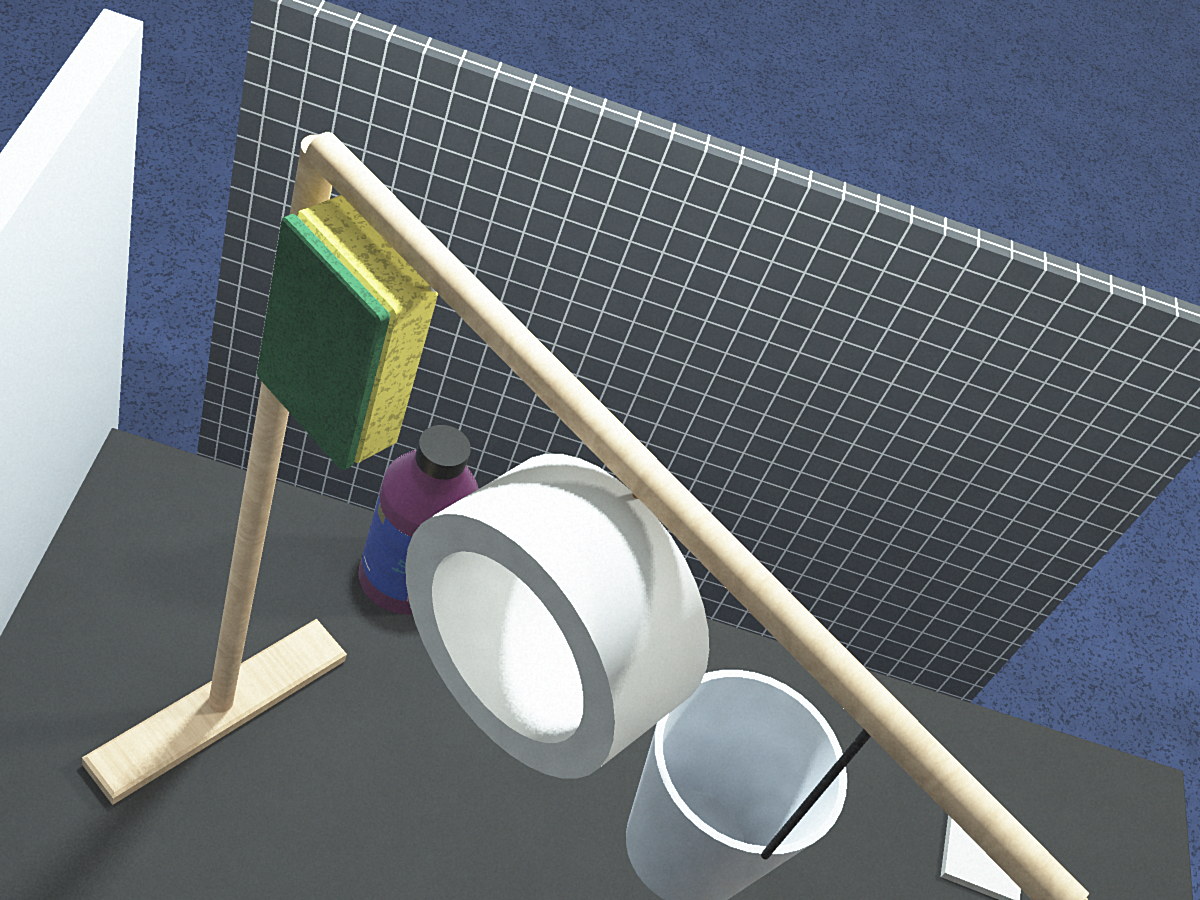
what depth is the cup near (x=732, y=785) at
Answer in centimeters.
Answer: The cup near (x=732, y=785) sits about 65.6 cm away.
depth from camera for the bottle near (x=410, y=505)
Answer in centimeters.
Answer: 90.7 cm from the camera.
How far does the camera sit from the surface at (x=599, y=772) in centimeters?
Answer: Roughly 95.0 cm.
